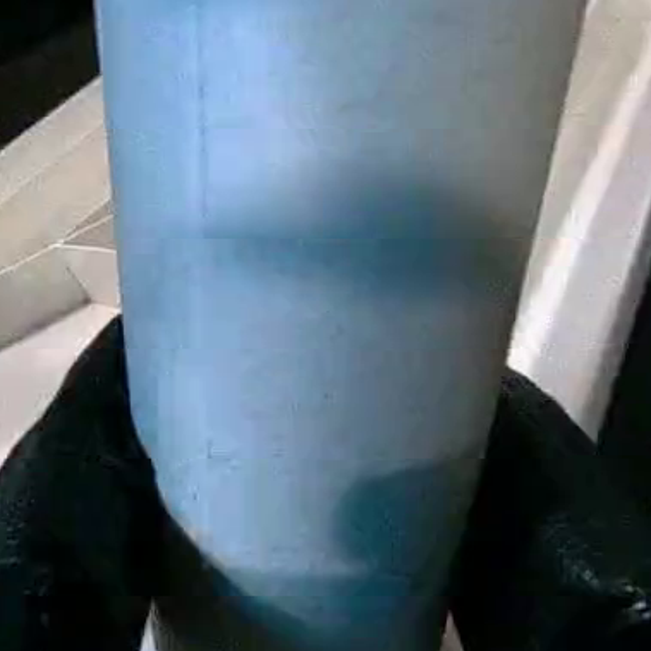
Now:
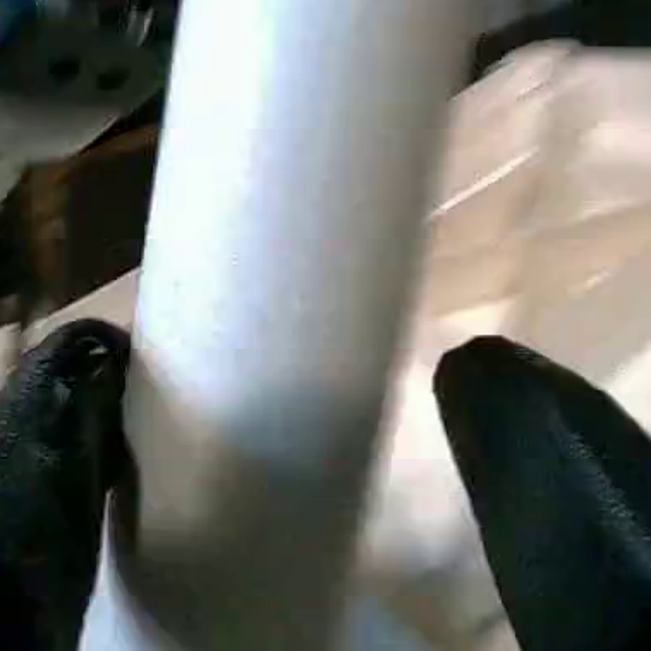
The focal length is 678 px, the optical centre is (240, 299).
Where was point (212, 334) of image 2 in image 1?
moved
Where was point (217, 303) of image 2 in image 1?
moved
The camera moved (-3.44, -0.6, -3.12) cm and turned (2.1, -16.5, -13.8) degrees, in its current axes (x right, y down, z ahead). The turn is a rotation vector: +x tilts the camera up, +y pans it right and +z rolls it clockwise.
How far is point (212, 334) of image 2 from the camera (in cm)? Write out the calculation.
Same point in image 1: it moved, so can't triangulate
Depth ≈ 8.1 cm
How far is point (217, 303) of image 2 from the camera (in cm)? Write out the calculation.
Same point in image 1: it moved, so can't triangulate
Depth ≈ 8.0 cm
